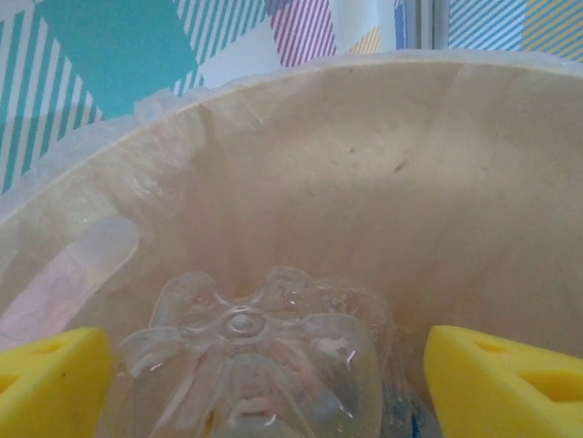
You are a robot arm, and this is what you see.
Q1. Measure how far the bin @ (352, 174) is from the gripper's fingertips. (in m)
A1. 0.123 m

